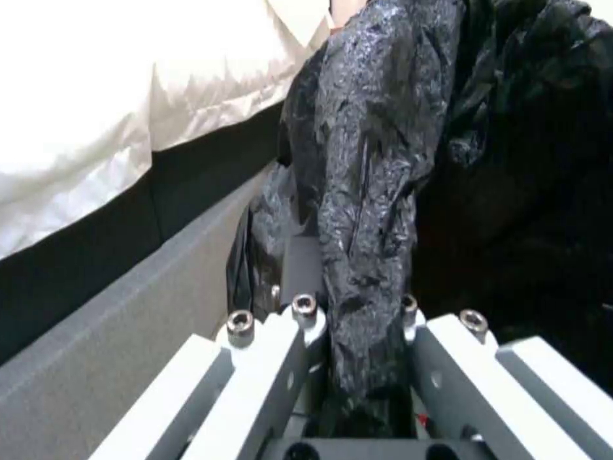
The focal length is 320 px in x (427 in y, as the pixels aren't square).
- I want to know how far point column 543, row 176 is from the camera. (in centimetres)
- 18.2 centimeters.
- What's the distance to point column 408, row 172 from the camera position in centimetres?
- Close to 10.9 centimeters.
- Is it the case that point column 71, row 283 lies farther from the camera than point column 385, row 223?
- yep
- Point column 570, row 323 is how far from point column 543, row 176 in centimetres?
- They're about 7.7 centimeters apart.
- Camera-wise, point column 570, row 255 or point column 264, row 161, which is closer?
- Point column 570, row 255 sits closer.
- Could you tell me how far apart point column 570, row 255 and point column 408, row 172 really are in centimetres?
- The distance is about 15.3 centimeters.
